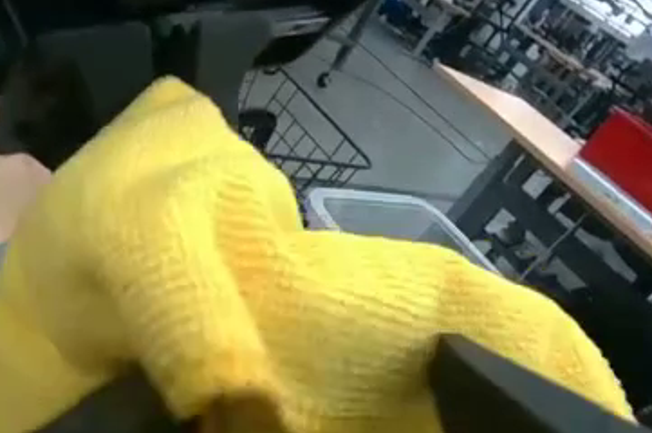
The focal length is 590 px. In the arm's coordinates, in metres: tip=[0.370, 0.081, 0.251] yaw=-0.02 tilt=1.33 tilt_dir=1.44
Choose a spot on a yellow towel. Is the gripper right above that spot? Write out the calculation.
Yellow towel: at (277, 320)
Going straight down, the gripper lands at: (328, 350)
Gap right in the image ≈ -0.016 m
Gap up in the image ≈ -0.011 m (measured in the arm's xy plane; from this camera angle, the point appears above the landing spot)
Image right, in the arm's axes = (cos(yaw), sin(yaw)) = (cos(-0.02), sin(-0.02)) = (1.000, -0.020)
Image up, in the arm's axes = (-sin(yaw), cos(yaw)) = (0.020, 1.000)
Move = gap right × image right + gap up × image up = -0.016 × (1.000, -0.020) + (-0.011) × (0.020, 1.000) = (-0.016, -0.011) m
Goal = tip + move = (0.370, 0.081) + (-0.016, -0.011) = (0.354, 0.070) m
Length of the move = √((-0.016)² + (-0.011)²) = 0.019 m
Lined up (within 0.02 m)? 0.019 < 0.02, so yes
